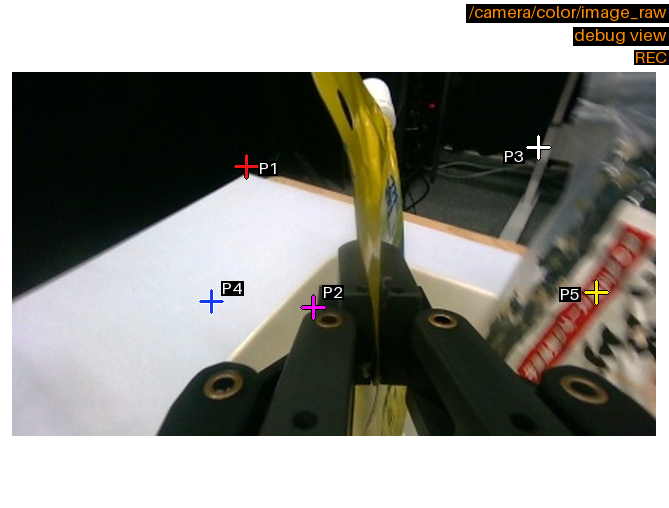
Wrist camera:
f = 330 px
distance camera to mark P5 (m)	0.124
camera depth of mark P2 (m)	0.208
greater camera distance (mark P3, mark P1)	mark P3
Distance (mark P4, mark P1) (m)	1.213
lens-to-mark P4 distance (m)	0.319
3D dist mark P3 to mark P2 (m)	2.042
